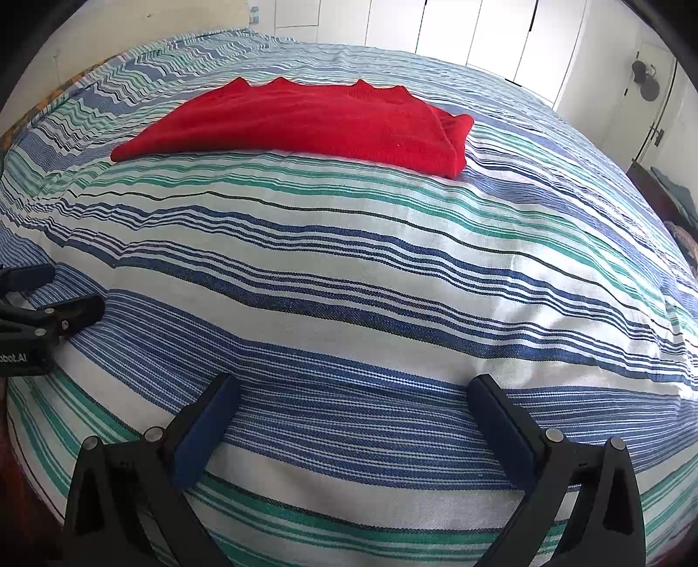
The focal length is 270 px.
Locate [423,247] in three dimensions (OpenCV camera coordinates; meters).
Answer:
(0.035, -0.026, 0.129)

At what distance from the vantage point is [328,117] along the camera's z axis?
0.201 meters

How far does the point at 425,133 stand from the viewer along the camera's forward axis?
195 millimetres

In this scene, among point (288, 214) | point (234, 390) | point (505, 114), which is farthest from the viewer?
point (505, 114)

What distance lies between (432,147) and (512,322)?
0.504ft

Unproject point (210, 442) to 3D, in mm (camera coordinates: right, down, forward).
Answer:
(-47, 47, 69)

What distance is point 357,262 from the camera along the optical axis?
12.3 cm

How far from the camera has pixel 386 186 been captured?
0.509ft

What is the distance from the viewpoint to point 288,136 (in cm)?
18.0

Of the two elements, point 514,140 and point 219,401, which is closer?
point 219,401

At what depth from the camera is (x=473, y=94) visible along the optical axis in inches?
15.71

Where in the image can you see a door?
[631, 120]

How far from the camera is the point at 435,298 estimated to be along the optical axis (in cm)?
11.6

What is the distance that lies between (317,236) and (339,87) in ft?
1.053

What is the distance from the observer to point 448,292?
0.117 meters

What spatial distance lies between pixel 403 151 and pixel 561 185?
0.187 m

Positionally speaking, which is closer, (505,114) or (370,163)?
(370,163)

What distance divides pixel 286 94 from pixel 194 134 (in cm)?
14.2
